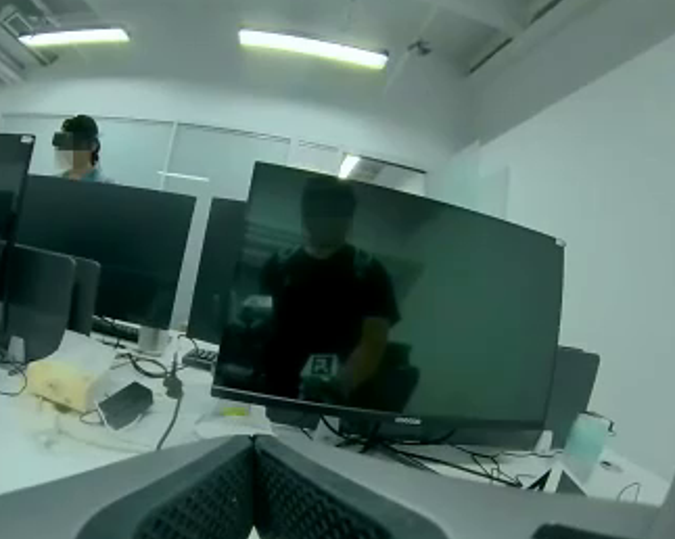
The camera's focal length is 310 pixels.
The distance from the camera to the point at x=297, y=155 is three hundred twenty-four centimetres.
The distance from the camera to the point at x=245, y=17 is two hundred eighty-seven centimetres.
The distance from the camera to the point at x=260, y=222 is forty-seven centimetres.
The distance from the camera to the point at x=287, y=19 is two hundred ninety centimetres.
The distance from the camera to the point at x=134, y=429 is forty-two centimetres.
The distance from the camera to the point at x=49, y=159 is two hundred sixty-six centimetres.
From where the picture was taken, the point at x=421, y=377 is about fifty-one centimetres away.
The Euclidean distance from the point at x=134, y=429 to the point at x=260, y=222 measures forty-one centimetres.
